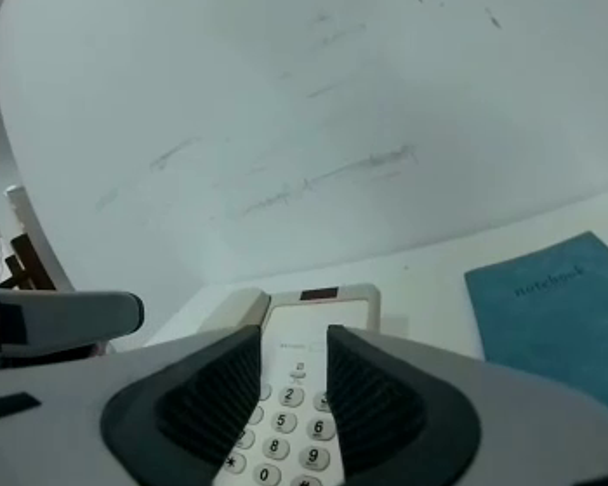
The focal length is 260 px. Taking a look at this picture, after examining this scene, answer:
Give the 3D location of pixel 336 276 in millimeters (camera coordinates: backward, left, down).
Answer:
(-408, -50, 53)

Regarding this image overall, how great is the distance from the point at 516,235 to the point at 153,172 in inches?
24.86

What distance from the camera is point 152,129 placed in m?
0.431

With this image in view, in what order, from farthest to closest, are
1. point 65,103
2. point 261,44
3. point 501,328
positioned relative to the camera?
point 65,103 > point 261,44 > point 501,328

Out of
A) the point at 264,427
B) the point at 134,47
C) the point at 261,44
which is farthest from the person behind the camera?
the point at 134,47

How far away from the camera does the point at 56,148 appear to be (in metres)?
0.584

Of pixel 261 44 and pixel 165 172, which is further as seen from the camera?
pixel 165 172

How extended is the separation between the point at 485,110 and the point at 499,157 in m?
0.063

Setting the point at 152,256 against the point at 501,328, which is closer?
the point at 501,328

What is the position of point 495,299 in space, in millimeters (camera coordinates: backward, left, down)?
(-223, -183, 59)

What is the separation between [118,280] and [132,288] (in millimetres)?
71

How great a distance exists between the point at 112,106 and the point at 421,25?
0.605 metres

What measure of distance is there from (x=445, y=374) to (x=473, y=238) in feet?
1.070

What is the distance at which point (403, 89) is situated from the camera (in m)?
0.283

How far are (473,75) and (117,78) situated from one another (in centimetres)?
63.6

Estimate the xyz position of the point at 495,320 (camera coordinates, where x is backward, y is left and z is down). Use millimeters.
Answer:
(-208, -171, 74)

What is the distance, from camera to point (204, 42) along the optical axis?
12.71 inches

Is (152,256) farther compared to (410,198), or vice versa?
(152,256)

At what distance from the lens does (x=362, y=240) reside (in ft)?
1.312

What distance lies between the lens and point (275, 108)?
345 mm

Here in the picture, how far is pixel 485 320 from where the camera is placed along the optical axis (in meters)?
0.216

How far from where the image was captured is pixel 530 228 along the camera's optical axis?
287mm

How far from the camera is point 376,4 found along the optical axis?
0.239m
